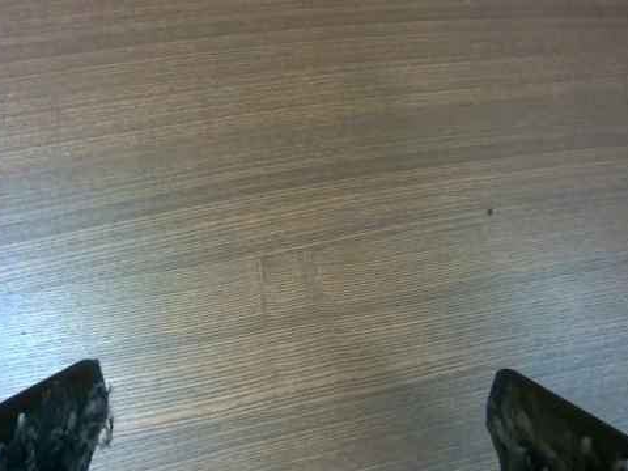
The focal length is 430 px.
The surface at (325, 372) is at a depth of 28 centimetres.
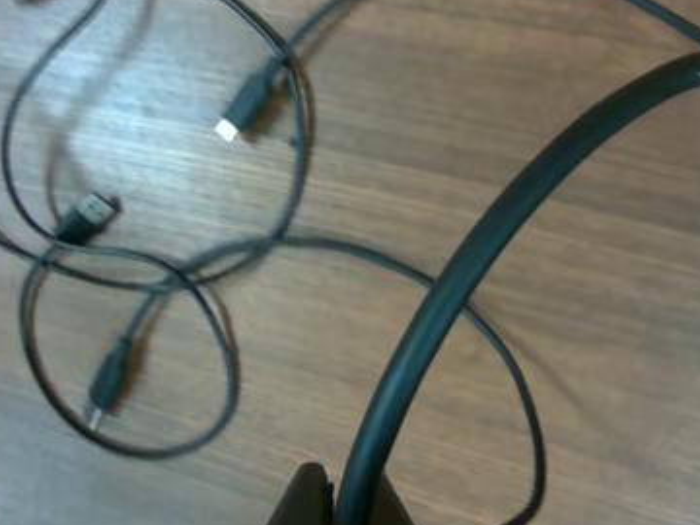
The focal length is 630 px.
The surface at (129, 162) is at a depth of 30 centimetres.
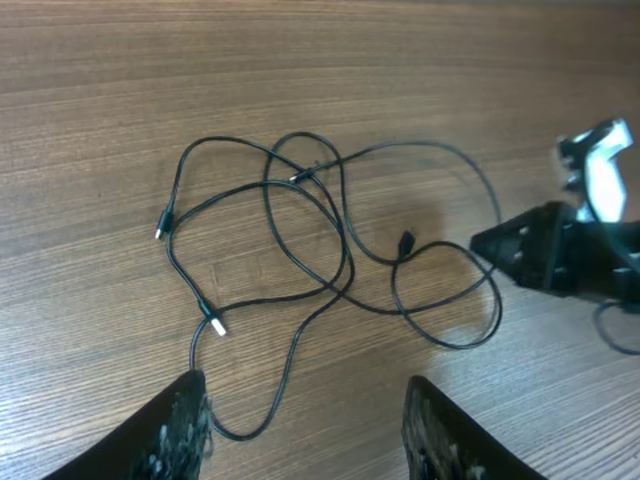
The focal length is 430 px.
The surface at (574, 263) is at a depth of 31 centimetres.
